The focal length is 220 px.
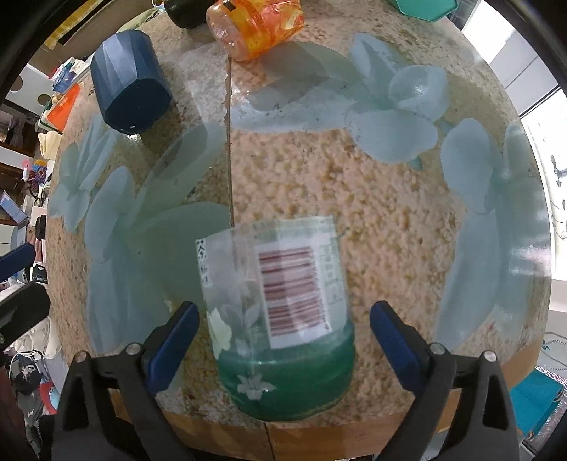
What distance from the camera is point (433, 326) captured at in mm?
116

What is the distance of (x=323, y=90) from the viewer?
0.131m

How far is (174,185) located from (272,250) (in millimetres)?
113

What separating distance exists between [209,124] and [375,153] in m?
0.120

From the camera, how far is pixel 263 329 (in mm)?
65

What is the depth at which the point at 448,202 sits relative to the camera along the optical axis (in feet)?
0.388

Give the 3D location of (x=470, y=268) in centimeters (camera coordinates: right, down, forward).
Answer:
(13.3, 2.0, 11.4)

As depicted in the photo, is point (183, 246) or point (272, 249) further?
point (183, 246)

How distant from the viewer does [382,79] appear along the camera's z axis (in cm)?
12.7

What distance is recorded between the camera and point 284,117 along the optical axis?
133 millimetres

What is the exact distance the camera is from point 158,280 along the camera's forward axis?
0.454 feet

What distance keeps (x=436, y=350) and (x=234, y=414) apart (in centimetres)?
15.2

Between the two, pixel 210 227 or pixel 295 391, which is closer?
pixel 295 391

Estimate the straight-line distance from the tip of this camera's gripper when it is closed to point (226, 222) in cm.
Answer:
6.2

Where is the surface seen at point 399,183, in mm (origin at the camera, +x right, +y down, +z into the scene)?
(73, -38, 123)

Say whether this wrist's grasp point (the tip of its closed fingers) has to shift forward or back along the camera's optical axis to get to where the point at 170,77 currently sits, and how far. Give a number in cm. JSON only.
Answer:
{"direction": "forward", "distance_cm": 2.0}

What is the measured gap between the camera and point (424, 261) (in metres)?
0.119

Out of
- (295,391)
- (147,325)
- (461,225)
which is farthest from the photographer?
(147,325)

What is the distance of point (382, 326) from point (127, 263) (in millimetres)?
186

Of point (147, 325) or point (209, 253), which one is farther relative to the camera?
point (147, 325)

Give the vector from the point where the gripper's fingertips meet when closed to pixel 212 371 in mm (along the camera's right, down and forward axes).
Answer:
(-55, 57, 2)

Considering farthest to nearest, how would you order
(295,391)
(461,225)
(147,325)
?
(147,325), (461,225), (295,391)

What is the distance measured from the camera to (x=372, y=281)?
12.3cm

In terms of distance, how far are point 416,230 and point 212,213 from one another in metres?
0.132

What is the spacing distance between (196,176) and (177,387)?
0.555 feet

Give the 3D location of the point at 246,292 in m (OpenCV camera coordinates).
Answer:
(-0.012, 0.016, 0.067)

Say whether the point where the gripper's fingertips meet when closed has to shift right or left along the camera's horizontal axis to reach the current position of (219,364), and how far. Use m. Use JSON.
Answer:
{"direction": "left", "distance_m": 0.026}
